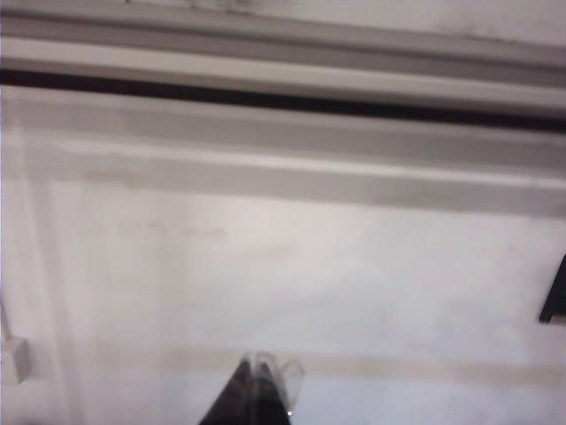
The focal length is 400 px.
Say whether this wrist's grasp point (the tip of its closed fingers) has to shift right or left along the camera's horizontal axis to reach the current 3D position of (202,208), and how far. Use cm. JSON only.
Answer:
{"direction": "left", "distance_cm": 7.5}

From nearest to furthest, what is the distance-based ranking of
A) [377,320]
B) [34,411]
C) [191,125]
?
[191,125]
[377,320]
[34,411]

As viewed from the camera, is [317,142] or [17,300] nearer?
[317,142]

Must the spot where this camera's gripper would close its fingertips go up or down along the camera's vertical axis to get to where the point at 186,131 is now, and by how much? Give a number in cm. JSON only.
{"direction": "up", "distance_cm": 11.0}

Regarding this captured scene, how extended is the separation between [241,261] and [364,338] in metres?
0.161

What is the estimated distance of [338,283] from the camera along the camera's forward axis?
41.5cm

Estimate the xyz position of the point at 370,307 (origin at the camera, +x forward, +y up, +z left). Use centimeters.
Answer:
(42.5, -9.9, -8.5)

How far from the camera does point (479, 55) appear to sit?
0.338 m

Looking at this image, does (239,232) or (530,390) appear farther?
(530,390)

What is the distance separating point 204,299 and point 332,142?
0.205 m

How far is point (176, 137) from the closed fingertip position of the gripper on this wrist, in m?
0.292

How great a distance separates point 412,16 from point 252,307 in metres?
0.308

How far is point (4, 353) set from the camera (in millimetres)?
440

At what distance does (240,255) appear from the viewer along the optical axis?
40.2 centimetres

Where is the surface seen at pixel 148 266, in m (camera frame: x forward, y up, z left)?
(0.398, -0.053, 0.141)

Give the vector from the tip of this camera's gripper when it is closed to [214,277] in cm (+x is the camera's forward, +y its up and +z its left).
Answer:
(31.3, -2.7, 6.8)

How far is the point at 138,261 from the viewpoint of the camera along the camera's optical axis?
0.396 meters

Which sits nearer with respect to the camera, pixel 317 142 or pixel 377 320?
pixel 317 142

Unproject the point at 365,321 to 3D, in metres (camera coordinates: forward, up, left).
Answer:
(0.431, -0.116, -0.081)

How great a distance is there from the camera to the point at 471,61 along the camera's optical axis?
1.117ft

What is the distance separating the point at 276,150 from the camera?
0.362 m

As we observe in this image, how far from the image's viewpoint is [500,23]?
331mm

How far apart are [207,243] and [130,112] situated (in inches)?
5.47

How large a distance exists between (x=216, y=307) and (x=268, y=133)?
0.189 meters

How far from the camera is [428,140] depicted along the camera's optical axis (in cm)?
35.4

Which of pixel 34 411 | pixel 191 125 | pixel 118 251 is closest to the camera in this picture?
pixel 191 125

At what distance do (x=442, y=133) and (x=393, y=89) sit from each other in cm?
8.5
